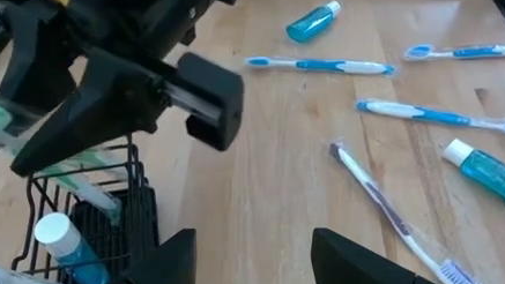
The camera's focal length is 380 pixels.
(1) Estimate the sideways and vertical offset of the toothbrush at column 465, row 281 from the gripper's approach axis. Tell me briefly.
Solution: Shift 183 millimeters right and 122 millimeters down.
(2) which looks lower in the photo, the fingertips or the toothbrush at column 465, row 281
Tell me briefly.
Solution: The toothbrush at column 465, row 281 is lower in the photo.
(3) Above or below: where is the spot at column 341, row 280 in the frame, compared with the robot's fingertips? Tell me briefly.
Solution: In the frame, the spot at column 341, row 280 is below the robot's fingertips.
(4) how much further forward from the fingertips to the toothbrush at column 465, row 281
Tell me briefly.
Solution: That'd be 149 millimeters.
